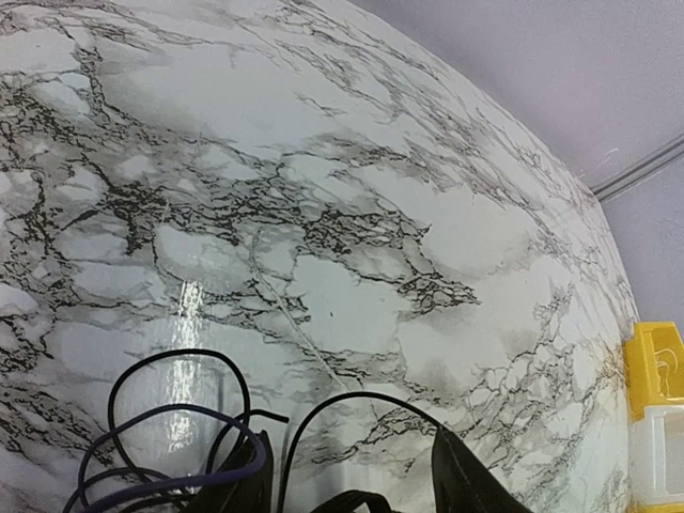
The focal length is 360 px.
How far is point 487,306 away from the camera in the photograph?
0.725 feet

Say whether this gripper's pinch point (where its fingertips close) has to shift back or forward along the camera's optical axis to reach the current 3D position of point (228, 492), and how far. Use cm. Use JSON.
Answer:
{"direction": "back", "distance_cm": 3.0}

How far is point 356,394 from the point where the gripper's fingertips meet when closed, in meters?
0.05

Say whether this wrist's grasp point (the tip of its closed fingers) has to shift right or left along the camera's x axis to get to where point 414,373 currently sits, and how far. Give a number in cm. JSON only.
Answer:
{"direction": "right", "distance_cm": 3.0}

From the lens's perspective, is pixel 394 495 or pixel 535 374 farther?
pixel 535 374

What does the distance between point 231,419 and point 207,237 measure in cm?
6.9

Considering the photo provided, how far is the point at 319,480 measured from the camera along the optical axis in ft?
0.39

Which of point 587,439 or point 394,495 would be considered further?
point 587,439

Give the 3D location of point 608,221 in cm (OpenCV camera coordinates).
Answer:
(57.5, -9.4, 65.3)

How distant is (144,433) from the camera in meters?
0.09

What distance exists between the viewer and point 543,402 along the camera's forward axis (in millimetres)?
219

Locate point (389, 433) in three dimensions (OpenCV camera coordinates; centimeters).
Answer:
(1.8, 7.3, 14.3)

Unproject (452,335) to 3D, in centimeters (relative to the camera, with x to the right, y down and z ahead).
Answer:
(5.7, 3.9, 19.0)

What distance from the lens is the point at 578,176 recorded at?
634mm

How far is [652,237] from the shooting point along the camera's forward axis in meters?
0.56

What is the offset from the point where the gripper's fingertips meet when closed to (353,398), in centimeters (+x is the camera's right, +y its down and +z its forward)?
(0.1, 0.2, 4.8)

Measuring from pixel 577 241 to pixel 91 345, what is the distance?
1.623 ft

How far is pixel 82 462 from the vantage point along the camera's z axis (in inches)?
3.05

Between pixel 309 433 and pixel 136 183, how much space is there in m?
0.12

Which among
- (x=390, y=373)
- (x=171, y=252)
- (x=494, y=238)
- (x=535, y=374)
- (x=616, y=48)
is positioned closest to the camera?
(x=171, y=252)

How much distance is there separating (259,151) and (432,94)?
8.63 inches

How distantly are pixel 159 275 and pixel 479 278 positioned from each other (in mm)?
189

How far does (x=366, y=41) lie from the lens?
28.8 cm

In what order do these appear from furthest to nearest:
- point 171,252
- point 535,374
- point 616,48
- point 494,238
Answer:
point 616,48 > point 494,238 > point 535,374 > point 171,252

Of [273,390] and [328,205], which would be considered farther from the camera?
[328,205]

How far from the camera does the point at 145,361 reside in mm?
103

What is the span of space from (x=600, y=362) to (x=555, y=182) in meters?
0.26
